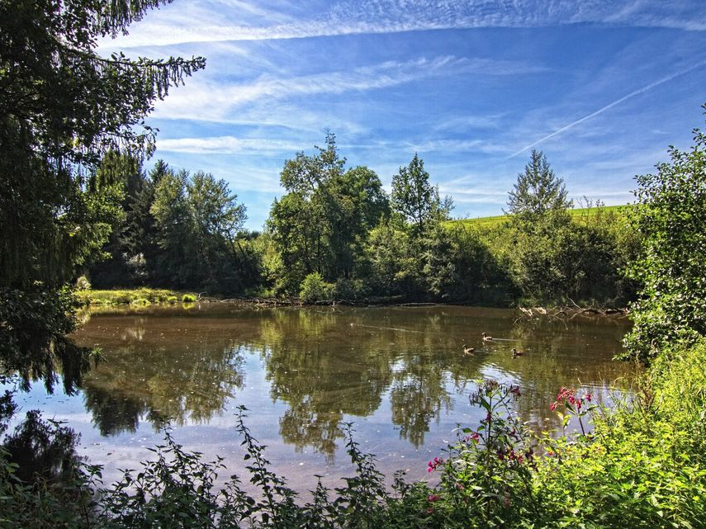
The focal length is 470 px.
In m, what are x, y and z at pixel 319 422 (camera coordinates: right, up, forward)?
(-0.69, -3.21, 9.64)

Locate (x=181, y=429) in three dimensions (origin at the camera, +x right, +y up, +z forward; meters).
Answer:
(-3.30, -3.17, 9.07)

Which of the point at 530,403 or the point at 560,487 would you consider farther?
the point at 530,403

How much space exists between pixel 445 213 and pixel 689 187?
32.8 metres

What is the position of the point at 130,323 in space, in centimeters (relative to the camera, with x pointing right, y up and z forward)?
(-1192, -313, 2520)

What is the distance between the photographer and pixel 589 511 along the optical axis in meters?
3.25

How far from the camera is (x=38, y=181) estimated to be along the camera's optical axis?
5838mm

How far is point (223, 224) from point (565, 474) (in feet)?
151

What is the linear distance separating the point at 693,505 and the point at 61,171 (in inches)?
302

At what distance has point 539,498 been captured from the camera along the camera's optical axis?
356 cm

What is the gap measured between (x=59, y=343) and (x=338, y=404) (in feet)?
19.0

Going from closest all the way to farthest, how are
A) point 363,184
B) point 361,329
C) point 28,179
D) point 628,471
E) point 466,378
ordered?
point 628,471
point 28,179
point 466,378
point 361,329
point 363,184

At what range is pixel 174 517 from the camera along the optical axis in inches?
128

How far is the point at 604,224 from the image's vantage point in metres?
35.3

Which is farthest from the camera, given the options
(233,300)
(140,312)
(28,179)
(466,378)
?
(233,300)

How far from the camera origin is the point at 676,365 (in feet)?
27.1

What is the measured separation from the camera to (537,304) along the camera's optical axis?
35.3m

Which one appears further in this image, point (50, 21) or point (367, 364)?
point (367, 364)

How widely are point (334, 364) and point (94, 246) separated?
8.74 meters

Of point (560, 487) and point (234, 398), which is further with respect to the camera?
point (234, 398)

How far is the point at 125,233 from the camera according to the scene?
48657mm

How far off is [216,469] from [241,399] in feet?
13.8

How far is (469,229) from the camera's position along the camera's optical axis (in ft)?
136
